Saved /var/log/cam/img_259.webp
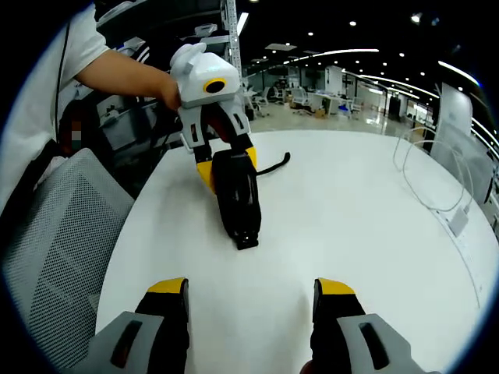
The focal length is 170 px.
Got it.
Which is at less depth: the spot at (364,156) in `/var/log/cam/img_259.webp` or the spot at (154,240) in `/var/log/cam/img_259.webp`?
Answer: The spot at (154,240) in `/var/log/cam/img_259.webp`
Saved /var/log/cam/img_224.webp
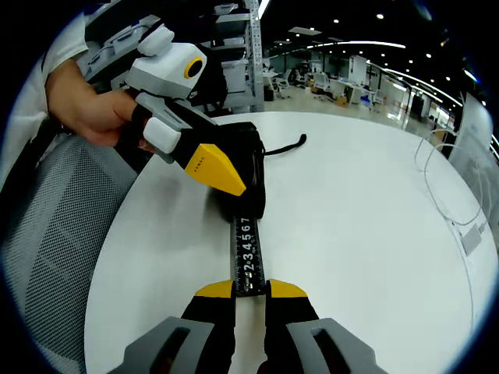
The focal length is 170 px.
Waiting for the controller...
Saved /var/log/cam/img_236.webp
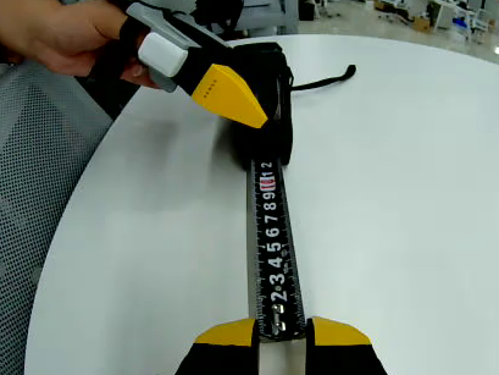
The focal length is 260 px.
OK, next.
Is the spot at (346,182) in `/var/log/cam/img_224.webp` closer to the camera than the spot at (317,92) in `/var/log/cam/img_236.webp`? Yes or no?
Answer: Yes
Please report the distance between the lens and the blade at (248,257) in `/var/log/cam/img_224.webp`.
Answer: Approximately 12 centimeters
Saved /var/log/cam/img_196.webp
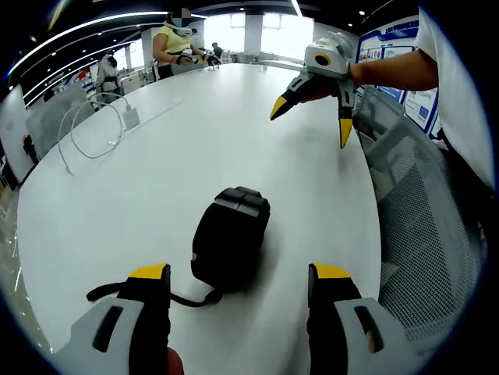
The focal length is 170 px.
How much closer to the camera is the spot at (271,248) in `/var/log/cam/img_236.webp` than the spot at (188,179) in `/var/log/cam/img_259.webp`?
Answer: 18 centimeters
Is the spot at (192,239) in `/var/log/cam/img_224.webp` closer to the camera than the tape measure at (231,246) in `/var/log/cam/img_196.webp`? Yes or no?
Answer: No
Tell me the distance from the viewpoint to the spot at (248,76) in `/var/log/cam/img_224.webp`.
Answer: Approximately 107 centimeters
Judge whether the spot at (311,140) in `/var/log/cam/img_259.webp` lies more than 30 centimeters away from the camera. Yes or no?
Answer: Yes
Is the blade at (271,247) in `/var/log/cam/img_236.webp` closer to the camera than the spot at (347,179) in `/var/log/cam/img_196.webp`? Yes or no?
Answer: Yes
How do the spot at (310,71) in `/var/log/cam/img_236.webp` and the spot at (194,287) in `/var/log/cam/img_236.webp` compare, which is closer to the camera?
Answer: The spot at (194,287) in `/var/log/cam/img_236.webp`
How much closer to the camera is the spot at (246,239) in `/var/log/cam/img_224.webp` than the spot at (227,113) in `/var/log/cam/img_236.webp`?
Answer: 3 centimeters
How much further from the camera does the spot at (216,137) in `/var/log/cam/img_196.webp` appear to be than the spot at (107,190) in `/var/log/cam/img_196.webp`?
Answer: Approximately 11 centimeters
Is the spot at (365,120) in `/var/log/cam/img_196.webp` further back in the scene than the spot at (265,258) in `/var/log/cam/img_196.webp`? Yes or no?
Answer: Yes
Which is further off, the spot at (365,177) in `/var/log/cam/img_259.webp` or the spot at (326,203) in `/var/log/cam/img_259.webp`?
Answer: The spot at (365,177) in `/var/log/cam/img_259.webp`
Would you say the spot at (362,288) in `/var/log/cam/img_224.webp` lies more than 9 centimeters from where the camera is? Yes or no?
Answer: Yes
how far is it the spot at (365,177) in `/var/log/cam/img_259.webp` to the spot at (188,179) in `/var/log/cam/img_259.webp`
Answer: Approximately 36 centimeters
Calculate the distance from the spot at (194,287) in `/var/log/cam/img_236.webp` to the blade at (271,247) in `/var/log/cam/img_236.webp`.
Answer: Approximately 6 centimeters
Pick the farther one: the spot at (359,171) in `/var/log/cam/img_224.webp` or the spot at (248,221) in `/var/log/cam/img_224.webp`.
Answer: The spot at (359,171) in `/var/log/cam/img_224.webp`
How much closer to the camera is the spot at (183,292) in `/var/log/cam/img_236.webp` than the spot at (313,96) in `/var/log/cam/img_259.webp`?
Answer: 334 centimeters
